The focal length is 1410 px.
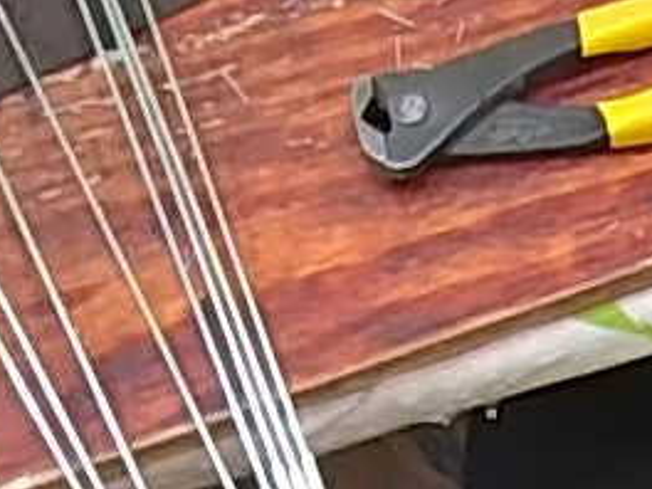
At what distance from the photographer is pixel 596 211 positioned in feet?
1.148

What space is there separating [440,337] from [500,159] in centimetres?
5.0

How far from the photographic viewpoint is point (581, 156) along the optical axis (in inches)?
13.98

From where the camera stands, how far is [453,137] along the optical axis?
0.353 meters

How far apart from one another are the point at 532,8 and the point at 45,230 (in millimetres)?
141

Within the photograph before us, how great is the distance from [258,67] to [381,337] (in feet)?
0.288

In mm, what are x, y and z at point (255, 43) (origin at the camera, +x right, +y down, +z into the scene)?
(-19, -55, 389)

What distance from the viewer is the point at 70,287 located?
357 millimetres

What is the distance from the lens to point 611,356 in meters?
0.369

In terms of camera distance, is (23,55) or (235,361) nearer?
(235,361)

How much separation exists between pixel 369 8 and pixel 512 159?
6.4 centimetres

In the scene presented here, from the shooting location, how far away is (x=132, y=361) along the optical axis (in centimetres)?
34.7

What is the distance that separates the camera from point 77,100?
0.388 m

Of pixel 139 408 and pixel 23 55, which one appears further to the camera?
pixel 23 55

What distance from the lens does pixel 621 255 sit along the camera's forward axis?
1.123 ft

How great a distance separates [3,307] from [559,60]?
152 mm

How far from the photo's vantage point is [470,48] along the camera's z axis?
0.378 metres

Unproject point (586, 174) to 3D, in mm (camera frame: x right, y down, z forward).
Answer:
(66, -18, 354)

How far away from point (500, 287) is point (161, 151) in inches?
3.60

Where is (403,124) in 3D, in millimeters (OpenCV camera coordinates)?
(19, -30, 353)
